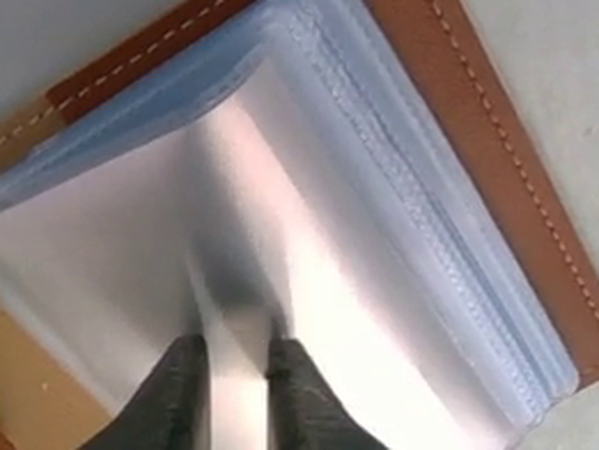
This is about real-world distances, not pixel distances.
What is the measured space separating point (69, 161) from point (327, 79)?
3.9cm

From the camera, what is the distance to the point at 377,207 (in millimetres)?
150

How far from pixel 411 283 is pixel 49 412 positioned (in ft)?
0.205

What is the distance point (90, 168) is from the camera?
0.460 ft

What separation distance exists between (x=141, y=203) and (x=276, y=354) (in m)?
0.030

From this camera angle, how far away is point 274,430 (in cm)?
11.2

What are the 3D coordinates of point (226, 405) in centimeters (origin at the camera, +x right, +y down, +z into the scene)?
(-1.2, 3.0, 16.3)

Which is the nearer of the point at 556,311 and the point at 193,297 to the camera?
the point at 193,297

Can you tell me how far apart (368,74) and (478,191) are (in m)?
0.032

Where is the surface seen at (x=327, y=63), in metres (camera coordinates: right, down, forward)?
(0.004, -0.023, 0.140)

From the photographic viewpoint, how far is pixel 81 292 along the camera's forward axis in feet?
0.492

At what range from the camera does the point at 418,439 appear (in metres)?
0.171

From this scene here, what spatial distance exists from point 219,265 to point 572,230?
0.065 meters

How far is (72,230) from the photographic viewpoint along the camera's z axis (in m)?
0.144

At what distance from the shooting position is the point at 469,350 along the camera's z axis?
0.165 meters

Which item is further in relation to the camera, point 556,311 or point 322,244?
point 556,311

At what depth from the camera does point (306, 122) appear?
141mm

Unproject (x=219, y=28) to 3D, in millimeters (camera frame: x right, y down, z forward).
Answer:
(-12, -28, 139)

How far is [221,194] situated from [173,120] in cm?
1.3

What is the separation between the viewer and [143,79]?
0.465 ft
